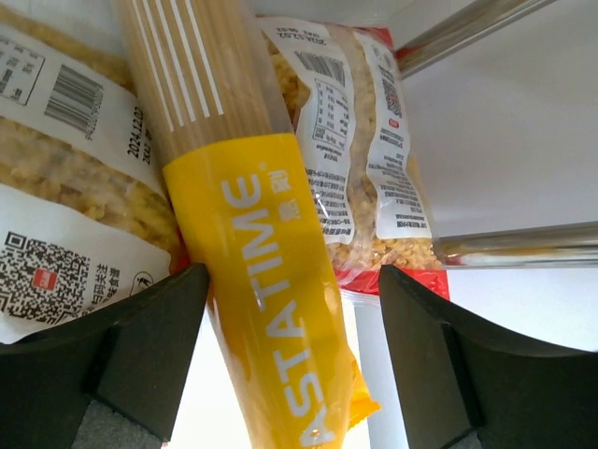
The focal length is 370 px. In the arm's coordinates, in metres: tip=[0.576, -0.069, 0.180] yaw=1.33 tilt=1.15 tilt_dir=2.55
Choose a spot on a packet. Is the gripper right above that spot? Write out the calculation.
Packet: at (90, 238)
Going straight down, the gripper lands at: (292, 268)
Gap right in the image ≈ -0.071 m
Gap up in the image ≈ 0.009 m
Image right, in the arm's axes = (cos(yaw), sin(yaw)) = (cos(1.33), sin(1.33)) = (0.238, 0.971)
Image up, in the arm's axes = (-sin(yaw), cos(yaw)) = (-0.971, 0.238)
Move = gap right * image right + gap up * image up = -0.071 * (0.238, 0.971) + 0.009 * (-0.971, 0.238) = (-0.026, -0.067) m
Target = tip + move = (0.576, -0.069) + (-0.026, -0.067) = (0.550, -0.136) m
Distance to move = sqrt((-0.026)^2 + (-0.067)^2) = 0.072 m
Lined up (within 0.02 m)? 0.072 >= 0.02, so no
